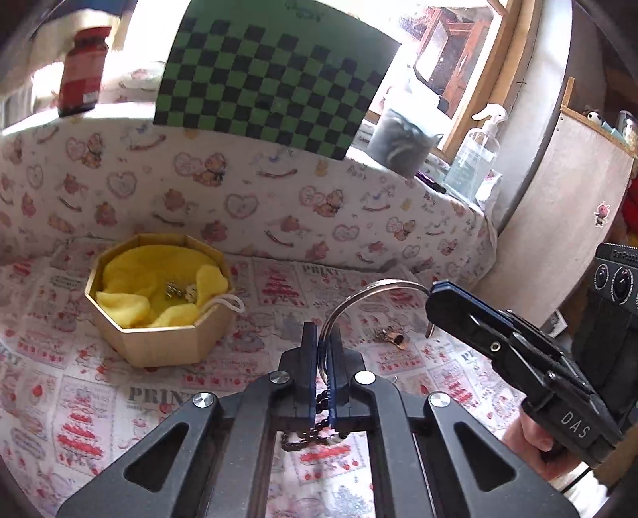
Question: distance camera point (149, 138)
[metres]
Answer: Approximately 0.158 metres.

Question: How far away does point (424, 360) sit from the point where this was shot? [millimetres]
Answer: The camera is 252 millimetres from point (424, 360).

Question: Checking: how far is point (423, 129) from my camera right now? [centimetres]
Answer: I'd estimate 25.2 centimetres.

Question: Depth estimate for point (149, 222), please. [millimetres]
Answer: It's roughly 214 millimetres from the lens.

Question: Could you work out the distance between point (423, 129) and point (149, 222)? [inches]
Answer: Around 13.3 inches.

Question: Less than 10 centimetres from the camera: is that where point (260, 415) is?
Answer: yes

